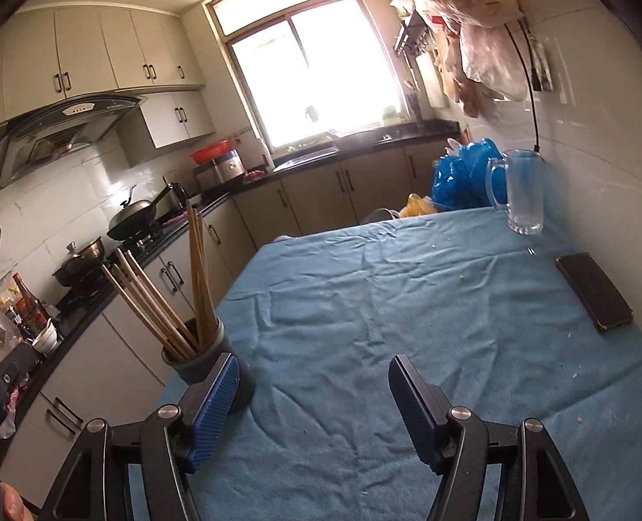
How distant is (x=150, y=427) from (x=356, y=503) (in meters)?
0.20

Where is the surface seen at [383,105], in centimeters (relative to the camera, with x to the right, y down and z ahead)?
(47.2, -117.2, 174.8)

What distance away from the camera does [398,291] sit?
38.9 cm

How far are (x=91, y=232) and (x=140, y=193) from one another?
19.62 inches

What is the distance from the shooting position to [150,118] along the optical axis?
1.28 metres

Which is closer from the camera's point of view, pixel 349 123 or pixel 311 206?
pixel 311 206

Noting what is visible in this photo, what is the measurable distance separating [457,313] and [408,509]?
24.2cm

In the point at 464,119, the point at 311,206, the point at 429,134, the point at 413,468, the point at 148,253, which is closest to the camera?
the point at 413,468

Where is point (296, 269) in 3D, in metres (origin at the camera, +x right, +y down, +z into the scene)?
(-0.050, 0.018, 0.544)

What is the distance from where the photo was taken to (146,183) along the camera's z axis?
5.173 feet

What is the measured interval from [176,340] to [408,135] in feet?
5.08

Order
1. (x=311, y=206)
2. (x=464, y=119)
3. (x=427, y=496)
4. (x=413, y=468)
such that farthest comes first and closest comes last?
(x=311, y=206), (x=464, y=119), (x=413, y=468), (x=427, y=496)

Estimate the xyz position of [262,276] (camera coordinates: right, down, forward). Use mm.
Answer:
(-123, 33, 561)

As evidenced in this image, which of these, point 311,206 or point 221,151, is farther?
point 221,151

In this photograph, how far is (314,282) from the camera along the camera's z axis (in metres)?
0.48

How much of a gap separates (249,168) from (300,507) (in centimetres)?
223.9

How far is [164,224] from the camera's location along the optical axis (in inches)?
55.19

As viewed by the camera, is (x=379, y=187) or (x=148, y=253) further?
(x=379, y=187)

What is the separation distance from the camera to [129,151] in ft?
4.48

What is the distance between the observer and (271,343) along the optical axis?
0.37 meters

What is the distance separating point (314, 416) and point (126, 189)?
1837 mm

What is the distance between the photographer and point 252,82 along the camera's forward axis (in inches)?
71.77

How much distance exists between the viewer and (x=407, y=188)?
144.0 cm
